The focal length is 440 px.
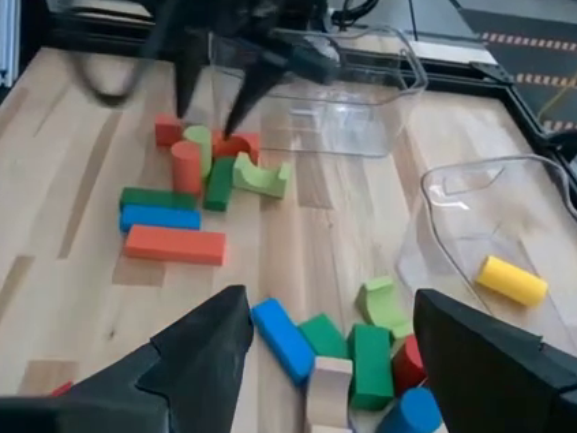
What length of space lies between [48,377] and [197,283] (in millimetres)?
139

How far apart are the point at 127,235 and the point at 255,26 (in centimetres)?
23.2

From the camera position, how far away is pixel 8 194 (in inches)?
17.74

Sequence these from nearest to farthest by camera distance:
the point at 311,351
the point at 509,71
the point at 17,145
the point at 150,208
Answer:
the point at 311,351, the point at 150,208, the point at 17,145, the point at 509,71

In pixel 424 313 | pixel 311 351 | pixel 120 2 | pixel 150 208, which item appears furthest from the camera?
pixel 120 2

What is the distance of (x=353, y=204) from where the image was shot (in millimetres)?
516

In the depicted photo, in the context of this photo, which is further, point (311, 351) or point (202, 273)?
point (202, 273)

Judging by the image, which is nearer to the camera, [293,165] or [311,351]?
[311,351]

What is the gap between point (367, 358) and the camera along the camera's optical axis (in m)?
0.348

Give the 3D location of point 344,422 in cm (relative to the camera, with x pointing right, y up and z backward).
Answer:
(4.0, -14.8, -30.9)

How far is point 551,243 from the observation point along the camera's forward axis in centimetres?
51.5

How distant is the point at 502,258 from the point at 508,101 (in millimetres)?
360

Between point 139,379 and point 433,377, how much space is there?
2.51 inches

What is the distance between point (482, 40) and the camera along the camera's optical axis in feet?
10.524

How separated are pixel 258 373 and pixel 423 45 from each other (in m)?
0.715

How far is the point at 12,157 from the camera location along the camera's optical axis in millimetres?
488

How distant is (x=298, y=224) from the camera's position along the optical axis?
0.481 metres

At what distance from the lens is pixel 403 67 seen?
1.971ft

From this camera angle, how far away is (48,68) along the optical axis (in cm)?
61.6

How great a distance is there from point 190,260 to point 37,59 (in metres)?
0.425

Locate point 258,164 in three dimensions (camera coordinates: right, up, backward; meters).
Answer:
(-0.036, 0.062, -0.532)

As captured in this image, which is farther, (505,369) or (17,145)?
(17,145)

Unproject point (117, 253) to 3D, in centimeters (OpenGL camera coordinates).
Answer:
(-16.2, -3.5, -41.9)
